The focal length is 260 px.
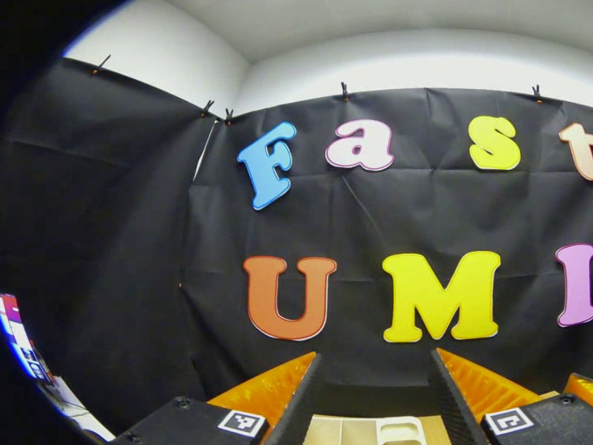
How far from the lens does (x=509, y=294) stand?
494mm

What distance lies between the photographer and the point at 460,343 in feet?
1.726

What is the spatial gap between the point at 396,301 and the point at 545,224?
525 mm

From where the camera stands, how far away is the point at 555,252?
44.5cm

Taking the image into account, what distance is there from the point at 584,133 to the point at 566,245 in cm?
53.7

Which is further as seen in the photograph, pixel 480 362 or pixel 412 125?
pixel 412 125

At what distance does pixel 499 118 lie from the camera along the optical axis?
23.73 inches

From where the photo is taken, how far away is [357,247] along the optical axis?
0.687 meters

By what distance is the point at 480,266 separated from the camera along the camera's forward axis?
0.547m

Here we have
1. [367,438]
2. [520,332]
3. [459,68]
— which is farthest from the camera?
[459,68]

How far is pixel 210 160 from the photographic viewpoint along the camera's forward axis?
0.947 meters

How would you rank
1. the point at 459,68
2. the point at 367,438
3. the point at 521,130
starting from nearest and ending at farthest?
the point at 367,438
the point at 521,130
the point at 459,68

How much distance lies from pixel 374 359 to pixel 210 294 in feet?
1.875

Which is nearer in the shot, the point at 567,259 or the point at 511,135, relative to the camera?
the point at 567,259

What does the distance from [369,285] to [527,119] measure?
871mm

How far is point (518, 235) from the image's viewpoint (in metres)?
0.517

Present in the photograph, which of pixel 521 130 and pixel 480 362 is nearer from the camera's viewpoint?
pixel 480 362

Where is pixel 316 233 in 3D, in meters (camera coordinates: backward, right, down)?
(-0.743, 0.058, 0.036)

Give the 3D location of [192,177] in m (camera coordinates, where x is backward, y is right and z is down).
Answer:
(-0.928, -0.412, -0.196)

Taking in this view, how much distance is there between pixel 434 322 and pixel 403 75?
1.037 meters

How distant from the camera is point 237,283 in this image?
31.24 inches

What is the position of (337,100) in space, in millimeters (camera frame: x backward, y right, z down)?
(-864, 117, -521)

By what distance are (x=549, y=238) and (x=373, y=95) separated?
82.3cm
